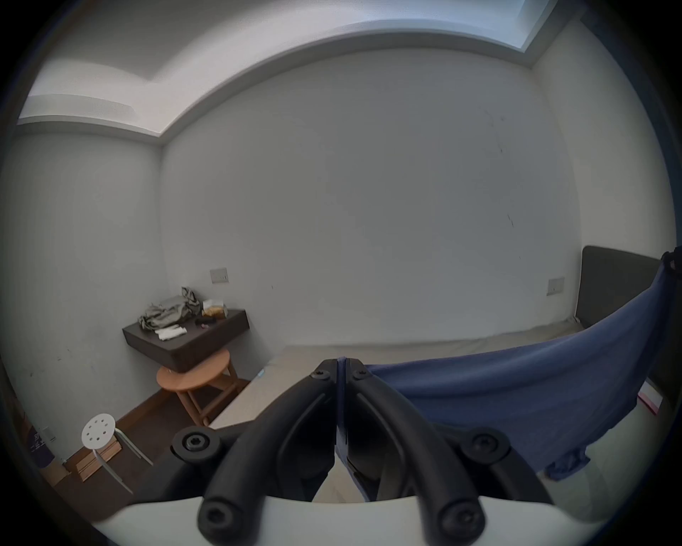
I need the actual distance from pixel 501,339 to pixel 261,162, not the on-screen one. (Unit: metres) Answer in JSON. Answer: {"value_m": 1.712}
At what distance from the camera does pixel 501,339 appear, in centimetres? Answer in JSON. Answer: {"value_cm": 84.9}
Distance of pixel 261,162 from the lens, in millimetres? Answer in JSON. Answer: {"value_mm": 1022}
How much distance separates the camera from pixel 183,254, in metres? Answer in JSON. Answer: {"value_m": 1.291}
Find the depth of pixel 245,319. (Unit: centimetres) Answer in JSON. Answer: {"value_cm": 123.2}
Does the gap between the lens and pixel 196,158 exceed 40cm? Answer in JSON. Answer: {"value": true}
